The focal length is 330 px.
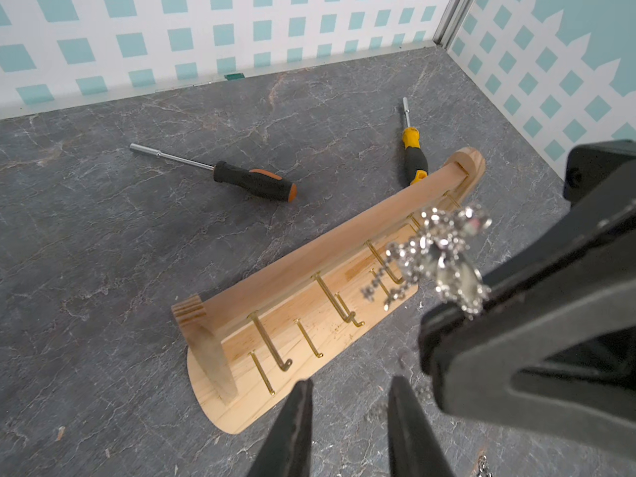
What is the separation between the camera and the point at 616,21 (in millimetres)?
445

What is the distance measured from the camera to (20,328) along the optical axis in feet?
1.04

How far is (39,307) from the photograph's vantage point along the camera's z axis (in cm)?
32.6

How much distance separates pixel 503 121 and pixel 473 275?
645 mm

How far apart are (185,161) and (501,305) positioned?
0.41 metres

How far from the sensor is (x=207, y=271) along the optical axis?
36.6 centimetres

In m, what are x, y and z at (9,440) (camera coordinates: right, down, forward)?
(-0.228, 0.140, 0.284)

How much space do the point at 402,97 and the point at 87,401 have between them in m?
0.56

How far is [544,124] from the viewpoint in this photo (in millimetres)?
595

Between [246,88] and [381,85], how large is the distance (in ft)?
0.77

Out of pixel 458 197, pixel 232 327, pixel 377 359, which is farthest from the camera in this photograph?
pixel 377 359

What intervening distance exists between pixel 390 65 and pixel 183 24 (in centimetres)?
35.7

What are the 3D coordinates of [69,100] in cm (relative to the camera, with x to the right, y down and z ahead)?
(-32.4, -17.2, 45.9)

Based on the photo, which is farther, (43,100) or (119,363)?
(43,100)

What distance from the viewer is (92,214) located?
1.221ft

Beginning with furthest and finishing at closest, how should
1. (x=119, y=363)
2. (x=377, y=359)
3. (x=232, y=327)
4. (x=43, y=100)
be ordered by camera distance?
(x=43, y=100) → (x=377, y=359) → (x=119, y=363) → (x=232, y=327)

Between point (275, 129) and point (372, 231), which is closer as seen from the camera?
point (372, 231)

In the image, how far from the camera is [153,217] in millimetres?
383

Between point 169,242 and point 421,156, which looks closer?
point 169,242

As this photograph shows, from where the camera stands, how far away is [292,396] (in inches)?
3.53

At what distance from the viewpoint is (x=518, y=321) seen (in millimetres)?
64

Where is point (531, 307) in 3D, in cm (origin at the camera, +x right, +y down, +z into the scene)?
(4.4, 1.3, 6.4)

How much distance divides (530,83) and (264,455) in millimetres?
744
